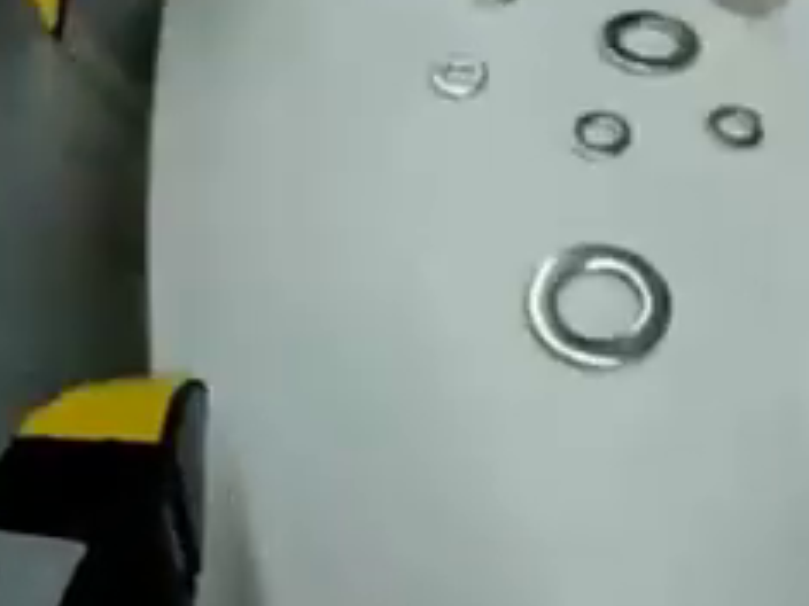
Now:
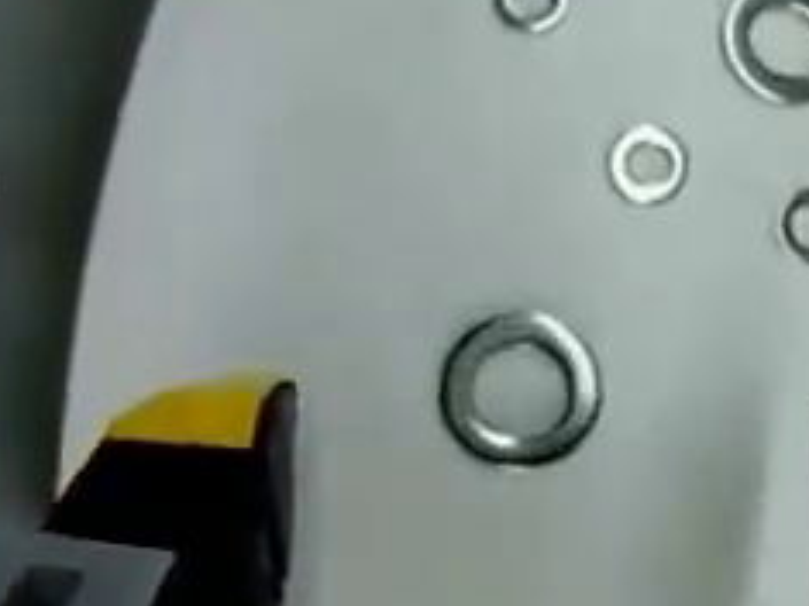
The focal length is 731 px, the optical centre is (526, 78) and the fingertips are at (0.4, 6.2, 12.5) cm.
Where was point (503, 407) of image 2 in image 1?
[587, 317]
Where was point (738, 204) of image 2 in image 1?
[673, 132]
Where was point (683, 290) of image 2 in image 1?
[669, 192]
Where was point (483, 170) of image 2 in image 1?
[480, 177]
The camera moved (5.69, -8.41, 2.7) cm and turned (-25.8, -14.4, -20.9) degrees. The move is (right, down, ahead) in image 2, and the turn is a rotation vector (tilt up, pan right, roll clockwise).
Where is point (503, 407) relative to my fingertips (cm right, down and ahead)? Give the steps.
In image 1: (587, 317)
Lens distortion: large, but it mostly cancels out here
Without the rotation = (587, 317) rotated by (25.8, 14.4, 20.9) degrees = (740, 28)
Parallax in y = 28 - 407 = -379 px
Pixels from centre = 28 - 78 = -50 px
Depth = (focal length · move down - pixels from centre · move ahead) / parallax = (731 · (-8.41) - (-50) · 2.7) / (-379) = (-6147.71 - (-135)) / (-379) = -6012.71 / (-379) = 15.9 cm
Right of the camera ≈ -0.5 cm
Down from the camera ≈ 7.7 cm
From the fingertips = (right, down, depth) - fingertips = (-0.5, 7.7, 15.9) - (0.4, 6.2, 12.5) = (-0.9, 1.5, 3.4) cm
If I closed now, would that point be between the fingertips? no
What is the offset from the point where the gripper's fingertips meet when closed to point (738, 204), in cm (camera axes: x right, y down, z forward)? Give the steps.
In image 1: (673, 132)
Lens distortion: small
Without the rotation = (673, 132) rotated by (25.8, 14.4, 20.9) degrees = (923, -119)
Parallax in y = -119 - 204 = -323 px
Pixels from centre = -119 - 78 = -197 px
Depth = (focal length · move down - pixels from centre · move ahead) / parallax = (731 · (-8.41) - (-197) · 2.7) / (-323) = (-6147.71 - (-531.9)) / (-323) = -5615.81 / (-323) = 17.4 cm
Right of the camera ≈ 5.3 cm
Down from the camera ≈ 3.1 cm
From the fingertips = (right, down, depth) - fingertips = (5.3, 3.1, 17.4) - (0.4, 6.2, 12.5) = (4.9, -3.1, 4.9) cm
If I closed now, would that point be between the fingertips? no
